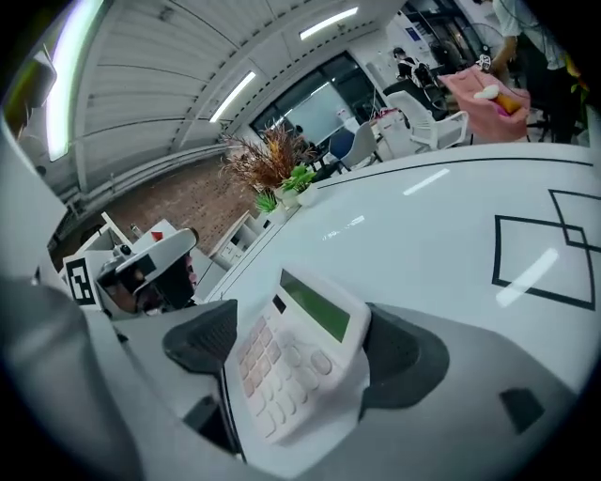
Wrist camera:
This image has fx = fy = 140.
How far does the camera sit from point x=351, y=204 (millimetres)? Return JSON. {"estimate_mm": 236}
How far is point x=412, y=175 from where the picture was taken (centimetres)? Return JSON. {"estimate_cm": 17.4}
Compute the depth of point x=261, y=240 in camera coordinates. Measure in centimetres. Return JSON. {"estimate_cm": 43.4}
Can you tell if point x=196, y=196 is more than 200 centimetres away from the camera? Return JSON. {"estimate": true}
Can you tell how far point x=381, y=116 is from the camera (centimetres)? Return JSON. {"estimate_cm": 260.9}
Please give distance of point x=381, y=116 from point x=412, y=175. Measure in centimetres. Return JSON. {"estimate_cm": 421.7}
